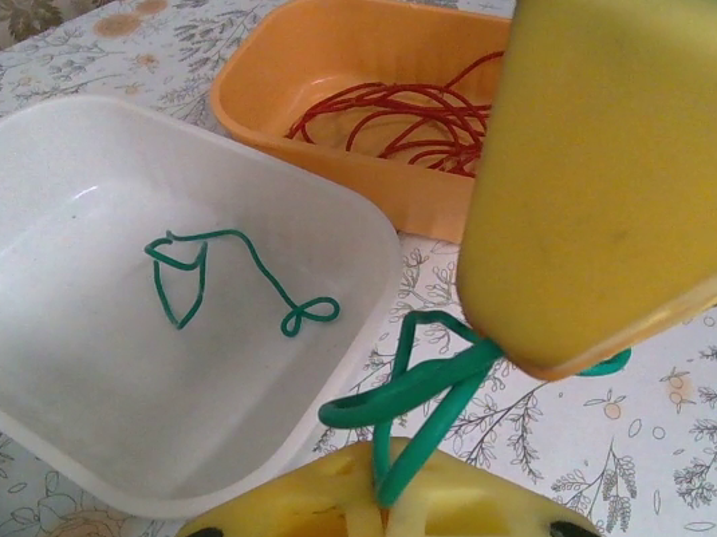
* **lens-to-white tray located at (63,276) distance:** 30.5 cm
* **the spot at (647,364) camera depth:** 26.6 cm
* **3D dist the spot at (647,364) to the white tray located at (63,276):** 32.7 cm
